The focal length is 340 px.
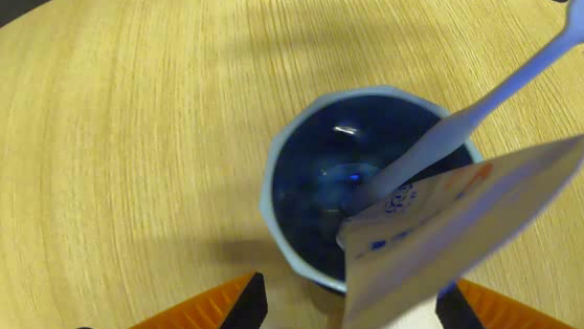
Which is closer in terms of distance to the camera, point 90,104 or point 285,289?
point 285,289

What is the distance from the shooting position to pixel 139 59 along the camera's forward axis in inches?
10.73

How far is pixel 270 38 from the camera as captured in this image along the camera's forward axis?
0.262m

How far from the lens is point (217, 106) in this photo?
251 mm

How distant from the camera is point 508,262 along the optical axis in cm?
18.8

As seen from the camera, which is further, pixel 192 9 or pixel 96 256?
pixel 192 9

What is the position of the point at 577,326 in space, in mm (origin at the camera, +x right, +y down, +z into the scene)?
(216, 158, 163)

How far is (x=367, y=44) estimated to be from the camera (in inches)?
9.88

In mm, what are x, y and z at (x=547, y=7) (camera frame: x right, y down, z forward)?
(269, -191, 244)

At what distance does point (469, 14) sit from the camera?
0.250 m

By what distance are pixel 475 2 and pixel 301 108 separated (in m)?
0.213

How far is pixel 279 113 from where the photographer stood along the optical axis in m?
0.242

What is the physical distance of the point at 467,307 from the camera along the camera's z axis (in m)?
0.106

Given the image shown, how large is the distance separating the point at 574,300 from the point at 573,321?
0.074 feet

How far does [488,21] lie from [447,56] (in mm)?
73

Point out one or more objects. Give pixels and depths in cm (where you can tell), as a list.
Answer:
- cup (310,175)
- toothpaste (450,223)
- desktop (102,124): 26.0 cm
- toothbrush (519,71)

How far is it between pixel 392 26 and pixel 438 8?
54 millimetres
